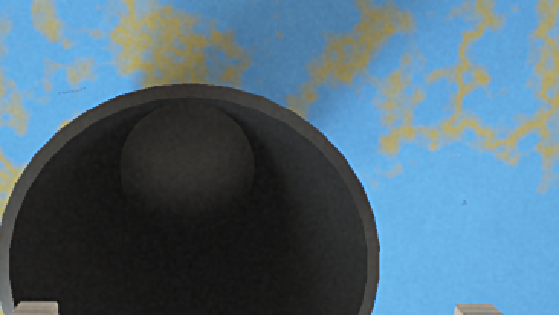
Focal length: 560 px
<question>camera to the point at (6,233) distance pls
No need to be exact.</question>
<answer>12cm</answer>
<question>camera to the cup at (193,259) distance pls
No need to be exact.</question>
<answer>22cm</answer>
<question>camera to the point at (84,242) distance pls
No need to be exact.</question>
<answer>18cm</answer>
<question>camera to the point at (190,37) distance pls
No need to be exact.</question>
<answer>23cm</answer>
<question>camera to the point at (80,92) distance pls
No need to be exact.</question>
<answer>22cm</answer>
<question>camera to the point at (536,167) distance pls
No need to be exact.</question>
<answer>26cm</answer>
